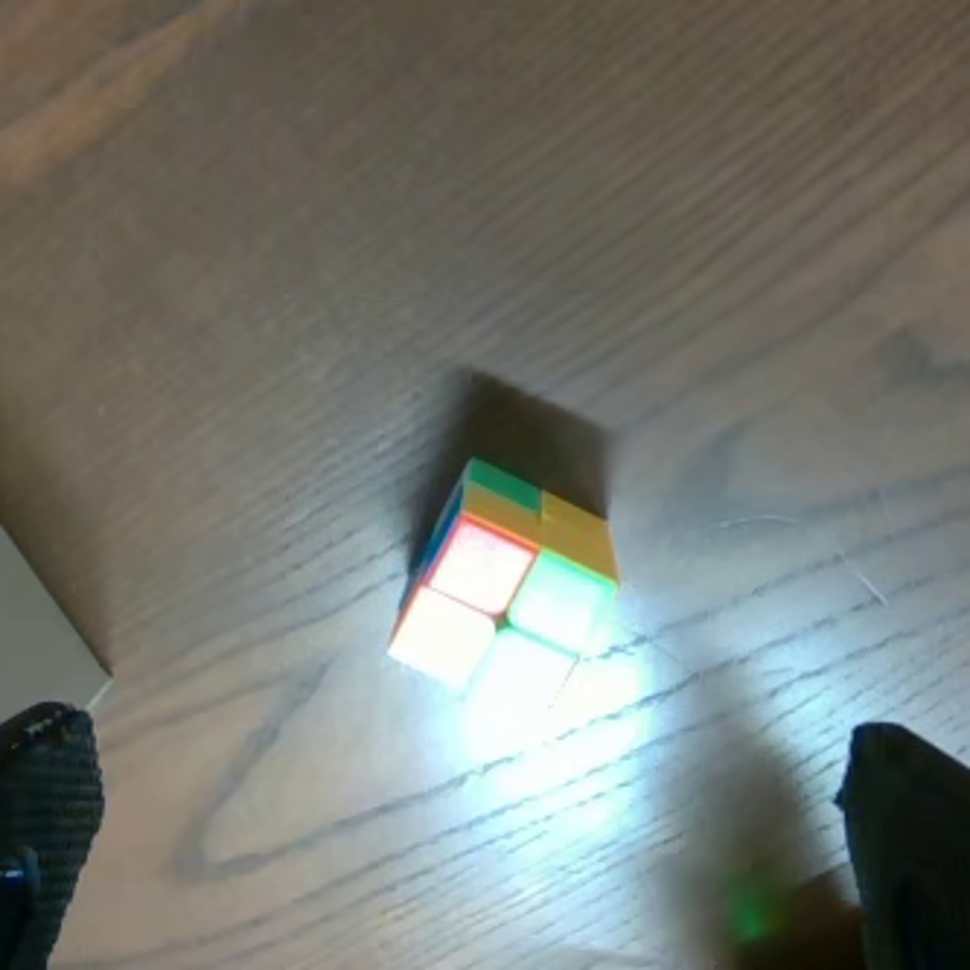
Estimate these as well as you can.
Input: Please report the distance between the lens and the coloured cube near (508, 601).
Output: Approx. 264 millimetres.
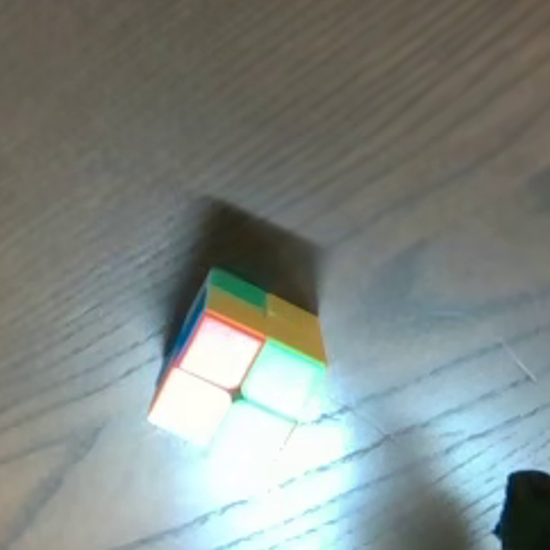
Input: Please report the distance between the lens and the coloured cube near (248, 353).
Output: Approx. 262 millimetres.
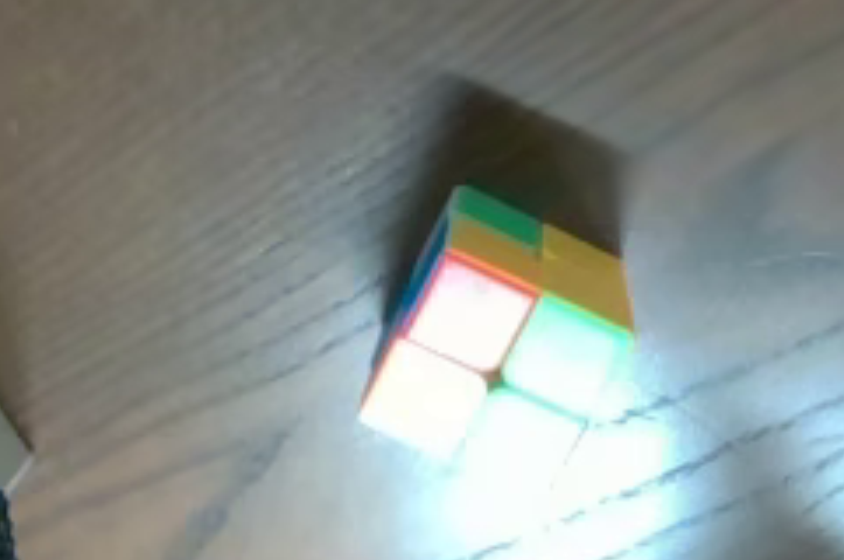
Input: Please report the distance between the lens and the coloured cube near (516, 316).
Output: Approx. 262 millimetres.
